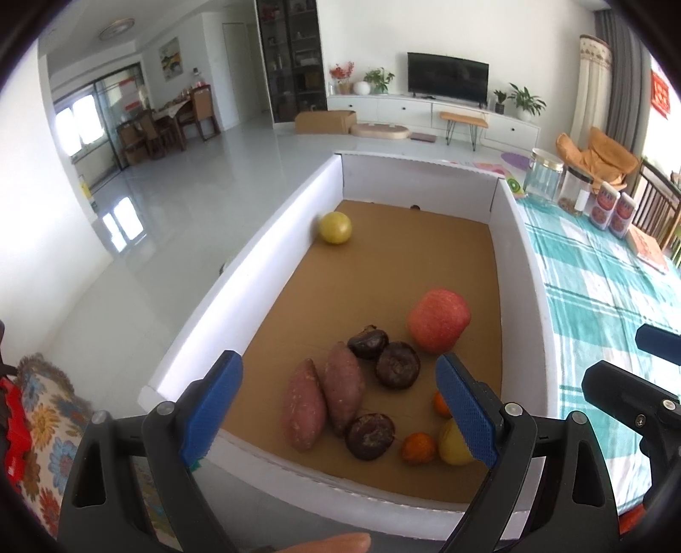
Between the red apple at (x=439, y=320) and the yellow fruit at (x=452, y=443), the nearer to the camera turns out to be the yellow fruit.
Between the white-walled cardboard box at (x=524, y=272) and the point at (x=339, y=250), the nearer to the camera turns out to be the white-walled cardboard box at (x=524, y=272).
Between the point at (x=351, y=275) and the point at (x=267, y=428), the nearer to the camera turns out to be the point at (x=267, y=428).
